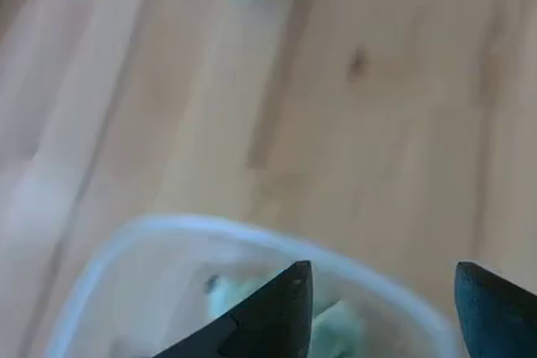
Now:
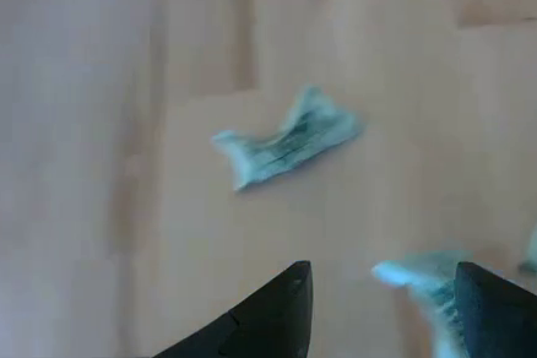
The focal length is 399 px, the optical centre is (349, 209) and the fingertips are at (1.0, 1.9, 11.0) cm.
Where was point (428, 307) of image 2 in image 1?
out of view
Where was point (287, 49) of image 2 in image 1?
out of view
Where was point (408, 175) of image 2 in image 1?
out of view
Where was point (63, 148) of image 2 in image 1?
[438, 22]
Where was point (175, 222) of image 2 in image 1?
[535, 99]
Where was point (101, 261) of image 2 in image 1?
[464, 113]
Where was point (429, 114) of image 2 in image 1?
out of view
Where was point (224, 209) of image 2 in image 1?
out of view
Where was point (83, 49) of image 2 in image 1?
out of view
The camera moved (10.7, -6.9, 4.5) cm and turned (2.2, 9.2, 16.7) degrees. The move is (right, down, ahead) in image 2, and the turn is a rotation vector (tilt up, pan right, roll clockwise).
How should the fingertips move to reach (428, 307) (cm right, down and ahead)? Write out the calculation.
Same point in image 1: out of view, so can't triangulate
Estimated depth ≈ 13.5 cm
Right of the camera = (x − centre x) × depth / focal length = (428 − 349) × 13.5 / 399 = 2.7 cm
Down from the camera = (y − centre y) × depth / focal length = (307 − 209) × 13.5 / 399 = 3.3 cm
From the fingertips = (right, down, depth) − fingertips = (2.7, 3.3, 13.5) − (1.0, 1.9, 11.0) = (1.7, 1.4, 2.5) cm
Between the fingers? no
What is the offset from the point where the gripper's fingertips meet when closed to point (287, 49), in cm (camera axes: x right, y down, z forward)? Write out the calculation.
Same point in image 1: out of view, so can't triangulate
Estimated depth ≈ 17.4 cm
Right of the camera = (x − centre x) × depth / focal length = (287 − 349) × 17.4 / 399 = -2.7 cm
Down from the camera = (y − centre y) × depth / focal length = (49 − 209) × 17.4 / 399 = -7.0 cm
From the fingertips = (right, down, depth) − fingertips = (-2.7, -7.0, 17.4) − (1.0, 1.9, 11.0) = (-3.7, -8.9, 6.4) cm
Between the fingers? no
